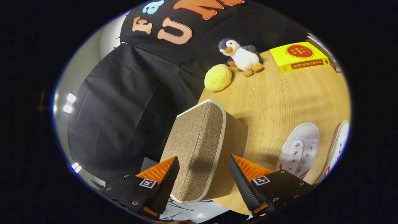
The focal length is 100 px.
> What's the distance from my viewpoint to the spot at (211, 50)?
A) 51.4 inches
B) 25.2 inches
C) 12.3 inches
B
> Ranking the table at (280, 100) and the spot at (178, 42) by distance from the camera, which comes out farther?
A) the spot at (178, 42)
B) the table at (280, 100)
A
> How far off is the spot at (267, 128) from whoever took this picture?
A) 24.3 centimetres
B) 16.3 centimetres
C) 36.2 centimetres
A
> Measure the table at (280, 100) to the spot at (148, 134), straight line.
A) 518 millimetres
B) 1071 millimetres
B
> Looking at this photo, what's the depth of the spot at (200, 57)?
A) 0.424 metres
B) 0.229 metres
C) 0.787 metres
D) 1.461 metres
C
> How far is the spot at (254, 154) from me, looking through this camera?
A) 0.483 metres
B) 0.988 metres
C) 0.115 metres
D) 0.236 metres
D
